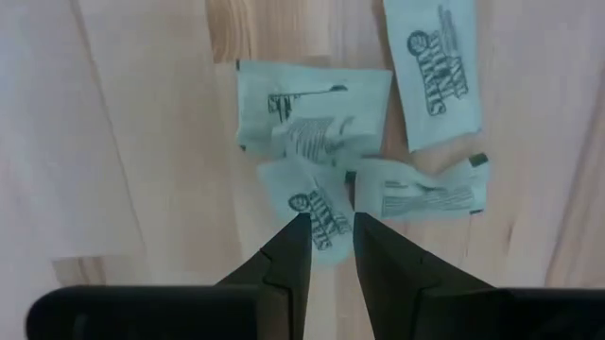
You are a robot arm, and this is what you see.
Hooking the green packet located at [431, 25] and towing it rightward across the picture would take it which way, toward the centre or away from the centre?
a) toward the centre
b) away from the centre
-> b
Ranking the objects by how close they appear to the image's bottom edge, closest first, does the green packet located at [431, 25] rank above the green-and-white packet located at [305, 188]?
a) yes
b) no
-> b
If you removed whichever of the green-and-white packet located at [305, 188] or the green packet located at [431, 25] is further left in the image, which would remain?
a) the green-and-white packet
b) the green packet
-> b
